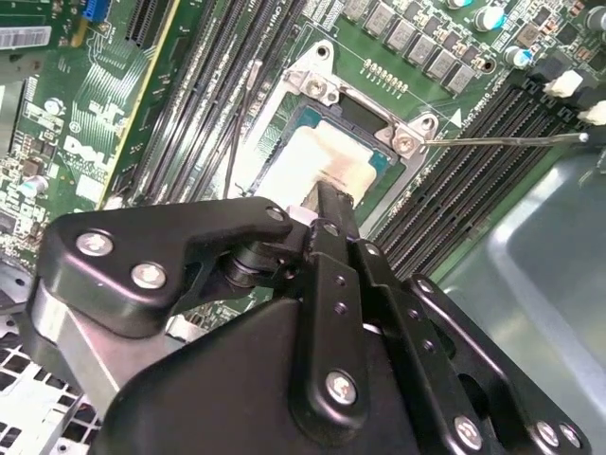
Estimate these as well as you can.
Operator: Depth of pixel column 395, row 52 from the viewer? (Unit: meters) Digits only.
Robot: 0.156
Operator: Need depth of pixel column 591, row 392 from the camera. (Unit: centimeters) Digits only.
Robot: 12.0
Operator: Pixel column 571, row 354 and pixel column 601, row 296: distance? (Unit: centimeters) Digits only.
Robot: 2.4
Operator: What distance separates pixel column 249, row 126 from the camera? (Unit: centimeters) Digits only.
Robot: 17.2
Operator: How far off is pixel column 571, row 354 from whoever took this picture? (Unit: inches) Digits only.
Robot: 5.2
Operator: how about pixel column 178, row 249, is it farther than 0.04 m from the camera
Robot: yes
